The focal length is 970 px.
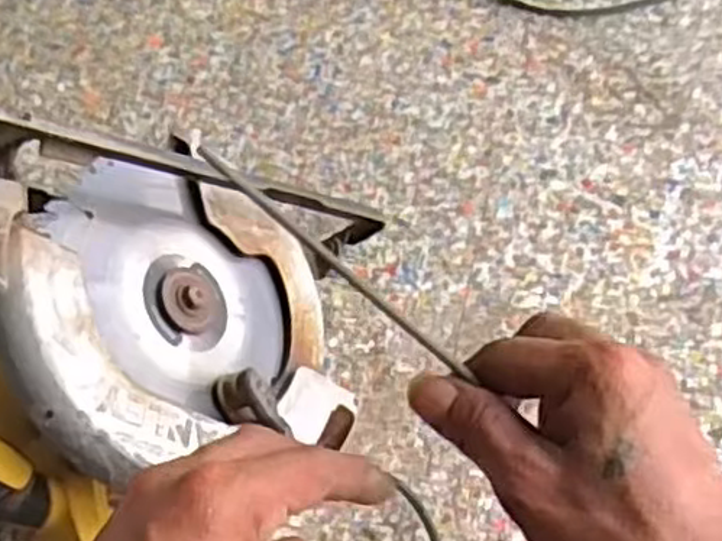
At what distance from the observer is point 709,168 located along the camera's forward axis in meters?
0.739

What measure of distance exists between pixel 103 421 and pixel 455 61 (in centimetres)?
46.9

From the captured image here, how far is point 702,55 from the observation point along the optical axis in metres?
0.784

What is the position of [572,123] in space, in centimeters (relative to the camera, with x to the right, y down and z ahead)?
(16.2, -11.3, 75.9)

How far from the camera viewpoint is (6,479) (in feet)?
1.509

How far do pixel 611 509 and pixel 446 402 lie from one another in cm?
7.2

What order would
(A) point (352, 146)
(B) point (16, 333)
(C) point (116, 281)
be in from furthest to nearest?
(A) point (352, 146) > (C) point (116, 281) > (B) point (16, 333)

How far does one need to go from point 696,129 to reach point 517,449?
0.499 metres

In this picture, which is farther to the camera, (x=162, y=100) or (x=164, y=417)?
(x=162, y=100)

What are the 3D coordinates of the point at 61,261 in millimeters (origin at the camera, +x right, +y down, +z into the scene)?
(-140, -4, 446)

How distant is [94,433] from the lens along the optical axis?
1.412 ft

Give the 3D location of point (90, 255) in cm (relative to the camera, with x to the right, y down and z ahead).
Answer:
(-13.6, -0.8, 48.0)

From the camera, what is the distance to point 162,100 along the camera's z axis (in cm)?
78.4

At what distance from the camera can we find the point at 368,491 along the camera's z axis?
344 millimetres

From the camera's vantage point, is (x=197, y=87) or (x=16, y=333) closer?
(x=16, y=333)

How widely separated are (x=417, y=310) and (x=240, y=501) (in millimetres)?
411

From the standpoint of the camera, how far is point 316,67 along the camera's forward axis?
793 mm

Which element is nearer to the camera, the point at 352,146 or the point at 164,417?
the point at 164,417

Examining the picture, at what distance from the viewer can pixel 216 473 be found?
0.963 ft

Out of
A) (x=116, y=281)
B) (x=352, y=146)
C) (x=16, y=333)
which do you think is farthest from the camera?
(x=352, y=146)

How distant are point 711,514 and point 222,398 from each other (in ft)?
0.872

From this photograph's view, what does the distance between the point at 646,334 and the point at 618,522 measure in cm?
38.9

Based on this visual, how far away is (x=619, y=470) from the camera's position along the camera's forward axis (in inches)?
12.21
